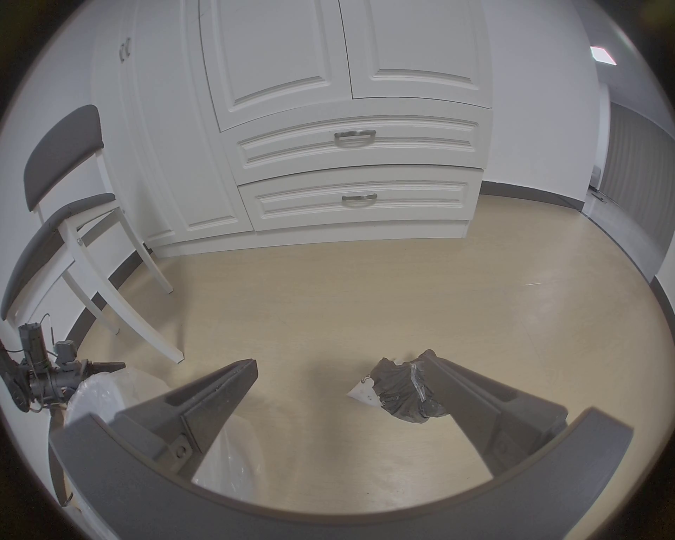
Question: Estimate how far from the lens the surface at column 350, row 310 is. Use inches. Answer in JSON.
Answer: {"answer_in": 17.0}

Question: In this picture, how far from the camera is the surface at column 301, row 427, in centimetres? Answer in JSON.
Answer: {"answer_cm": 25.0}

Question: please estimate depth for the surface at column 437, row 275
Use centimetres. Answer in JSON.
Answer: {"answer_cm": 47.8}

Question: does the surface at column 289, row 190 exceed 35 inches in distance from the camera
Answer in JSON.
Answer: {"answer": false}

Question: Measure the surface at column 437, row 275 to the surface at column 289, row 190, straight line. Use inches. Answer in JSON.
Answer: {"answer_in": 20.4}

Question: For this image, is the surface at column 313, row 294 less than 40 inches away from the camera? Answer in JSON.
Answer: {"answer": true}

